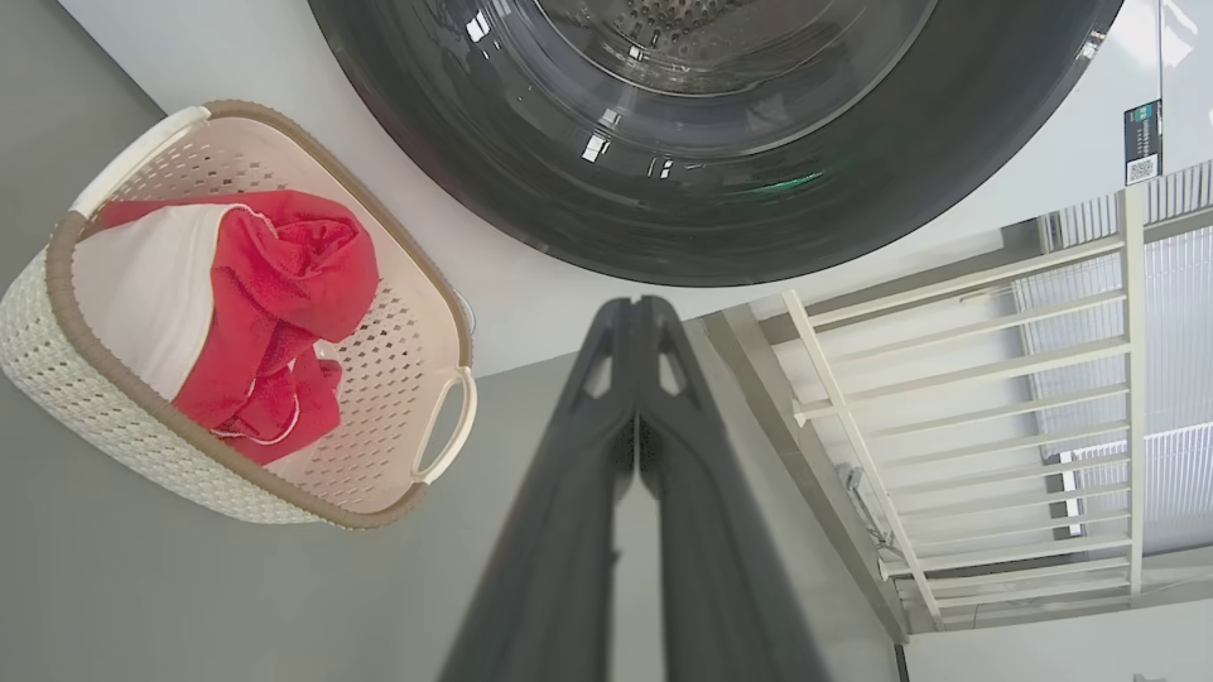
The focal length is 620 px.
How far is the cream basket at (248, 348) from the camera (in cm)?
43.4
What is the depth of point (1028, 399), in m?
1.968
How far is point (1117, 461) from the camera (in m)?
2.103
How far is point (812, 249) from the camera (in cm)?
45.5
